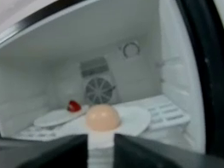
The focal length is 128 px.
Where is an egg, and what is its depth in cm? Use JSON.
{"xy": [102, 118], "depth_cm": 17.5}
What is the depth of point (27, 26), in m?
0.191
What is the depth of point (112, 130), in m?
0.173
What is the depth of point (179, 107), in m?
0.198
